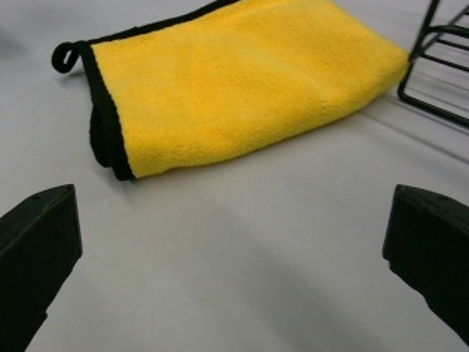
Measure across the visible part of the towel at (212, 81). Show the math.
True size ≈ 18.3 cm
Edge pixels: (92, 116), (378, 35)
Apparent size = sqrt((378 - 92)^2 + (116 - 35)^2) = 297 px
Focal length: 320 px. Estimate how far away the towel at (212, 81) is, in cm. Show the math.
Depth = focal length * true size / apparent size = 320 * 18.3 / 297 = 19.7 cm
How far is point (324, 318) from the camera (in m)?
0.137
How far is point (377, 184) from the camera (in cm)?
17.3
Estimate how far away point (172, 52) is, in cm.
23.9
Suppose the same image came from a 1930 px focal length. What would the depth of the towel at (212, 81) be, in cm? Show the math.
Depth = focal length * true size / apparent size = 1930 * 18.3 / 297 = 118.9 cm
